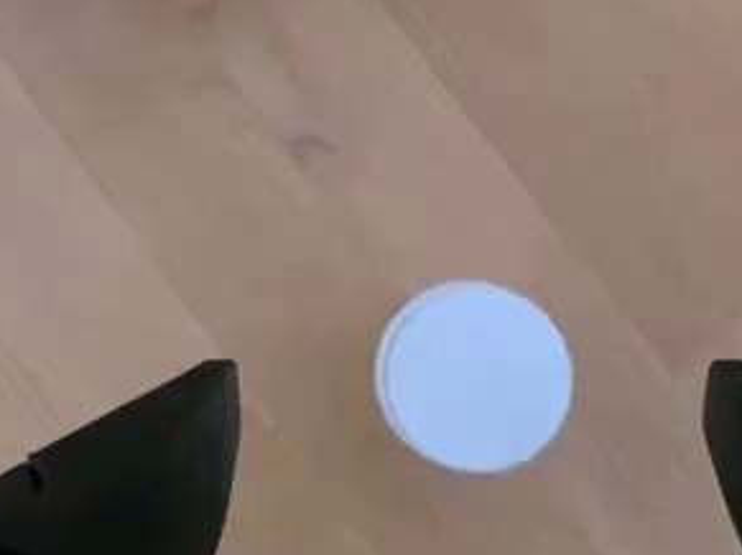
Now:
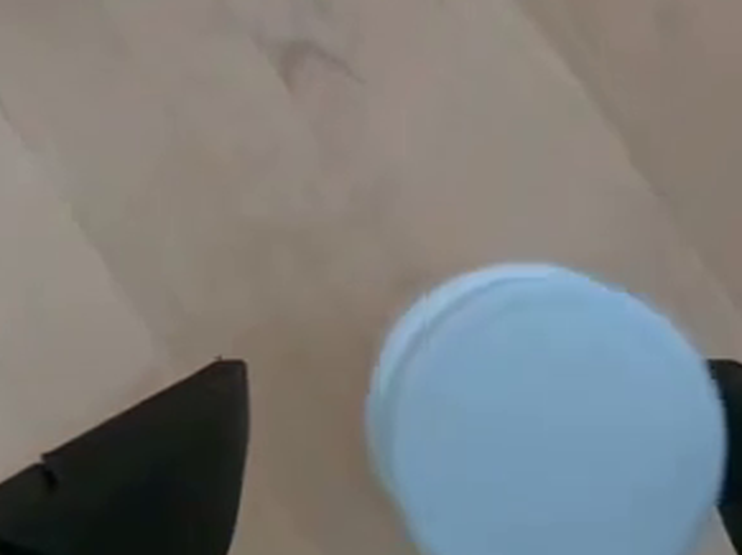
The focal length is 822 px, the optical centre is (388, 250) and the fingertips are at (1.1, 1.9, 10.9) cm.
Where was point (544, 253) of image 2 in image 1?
[483, 273]
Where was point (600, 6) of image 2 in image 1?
[513, 103]
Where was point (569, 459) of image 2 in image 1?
[480, 384]
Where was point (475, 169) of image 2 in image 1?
[432, 218]
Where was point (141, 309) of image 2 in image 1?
[207, 327]
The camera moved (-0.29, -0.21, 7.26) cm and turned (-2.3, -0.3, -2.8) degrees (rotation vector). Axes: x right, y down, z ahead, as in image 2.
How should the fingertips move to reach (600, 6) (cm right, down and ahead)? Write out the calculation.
Match in image 1: (513, 103)
Lens distortion: small
Corrected for the turn = (513, 103) rotated by (2.3, 0.3, 2.8) degrees = (526, 75)
Parallax in x = 526 − 600 = -74 px
Pixels from centre = 526 − 388 = 138 px
Depth = (focal length × move right − pixels from centre × move ahead) / parallax = (822 × (-0.29) − 138 × 7.26) / (-74) = (-238.38 − 1001.88) / (-74) = -1240.26 / (-74) = 16.8 cm
Right of the camera = (x − centre x) × depth / focal length = (600 − 388) × 16.8 / 822 = 4.3 cm
Down from the camera = (y − centre y) × depth / focal length = (6 − 250) × 16.8 / 822 = -5.0 cm
Offset = (right, down, depth) − fingertips = (4.3, -5.0, 16.8) − (1.1, 1.9, 10.9) = (3.2, -6.9, 5.9) cm
Between the fingers? no
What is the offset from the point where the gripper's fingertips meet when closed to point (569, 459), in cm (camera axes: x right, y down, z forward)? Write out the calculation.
Match in image 1: (480, 384)
Lens distortion: small
Corrected for the turn = (480, 384) rotated by (2.3, 0.3, 2.8) degrees = (478, 355)
Parallax in y = 355 − 459 = -104 px
Pixels from centre = 355 − 250 = 105 px
Depth = (focal length × move down − pixels from centre × move ahead) / parallax = (822 × (-0.21) − 105 × 7.26) / (-104) = (-172.62 − 762.3) / (-104) = -934.92 / (-104) = 9.0 cm
Right of the camera = (x − centre x) × depth / focal length = (569 − 388) × 9.0 / 822 = 2.0 cm
Down from the camera = (y − centre y) × depth / focal length = (459 − 250) × 9.0 / 822 = 2.3 cm
Offset = (right, down, depth) − fingertips = (2.0, 2.3, 9.0) − (1.1, 1.9, 10.9) = (0.9, 0.4, -1.9) cm
Between the fingers? yes
